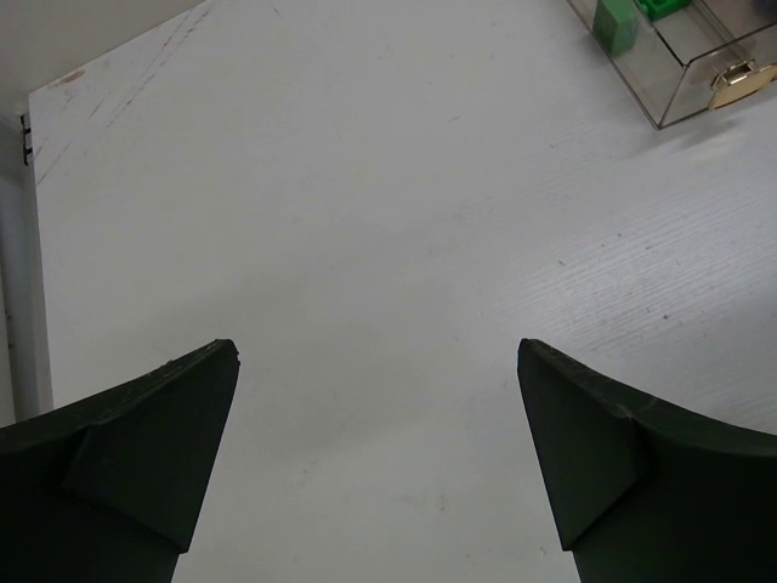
If I nudge the brass latch at x=741, y=81 away from the green lego at x=616, y=17, which way does it travel in the photo, right or left?
A) right
B) left
Answer:
A
From the camera's viewpoint, should the brass latch at x=741, y=81 be moved left or right to close the sideways gap to the green lego at x=616, y=17?
A) left
B) right
Answer:
A
